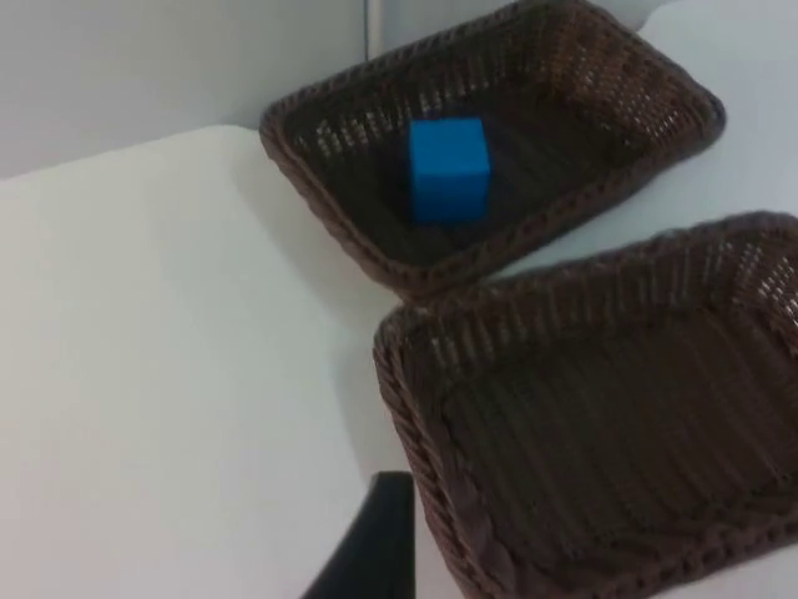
Question: Let me know whether the blue cube exceeds 12 cm in width. Reply YES or NO.
Answer: NO

